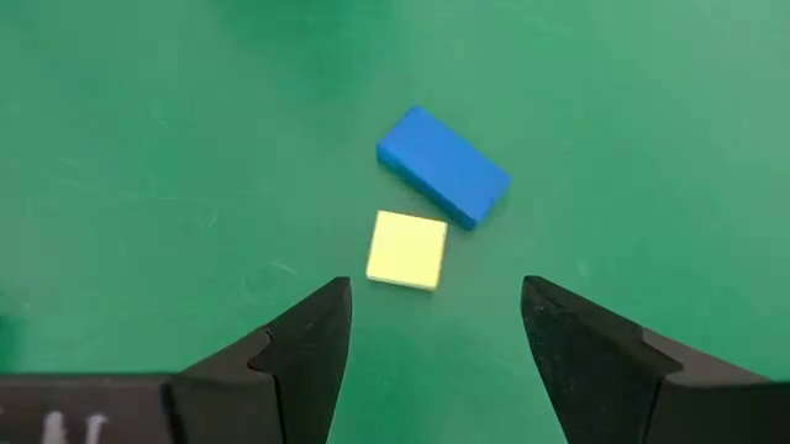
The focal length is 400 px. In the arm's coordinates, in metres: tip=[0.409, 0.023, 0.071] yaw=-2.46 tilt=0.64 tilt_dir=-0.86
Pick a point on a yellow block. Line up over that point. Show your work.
Yellow block: pixel (407, 250)
Spot straight below the gripper: (423, 310)
Gap right in the image ≈ -0.006 m
Gap up in the image ≈ 0.024 m
Image right, in the arm's axes = (cos(yaw), sin(yaw)) = (cos(-2.46), sin(-2.46)) = (-0.777, -0.630)
Image up, in the arm's axes = (-sin(yaw), cos(yaw)) = (0.630, -0.777)
Move = gap right × image right + gap up × image up = -0.006 × (-0.777, -0.630) + 0.024 × (0.630, -0.777) = (0.020, -0.015) m
Target = tip + move = (0.409, 0.023) + (0.020, -0.015) = (0.429, 0.008) m
Distance to move = √(0.020² + (-0.015)²) = 0.025 m
Lined up before moving (within 0.02 m)? 0.025 ≥ 0.02, so no
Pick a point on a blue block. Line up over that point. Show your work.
Blue block: pixel (441, 165)
Spot straight below the gripper: (423, 310)
Gap right in the image ≈ 0.009 m
Gap up in the image ≈ 0.065 m
Image right, in the arm's axes = (cos(yaw), sin(yaw)) = (cos(-2.46), sin(-2.46)) = (-0.777, -0.630)
Image up, in the arm's axes = (-sin(yaw), cos(yaw)) = (0.630, -0.777)
Move = gap right × image right + gap up × image up = 0.009 × (-0.777, -0.630) + 0.065 × (0.630, -0.777) = (0.034, -0.056) m
Target = tip + move = (0.409, 0.023) + (0.034, -0.056) = (0.443, -0.033) m
Distance to move = √(0.034² + (-0.056)²) = 0.066 m
Lined up before moving (within 0.02 m)? 0.066 ≥ 0.02, so no
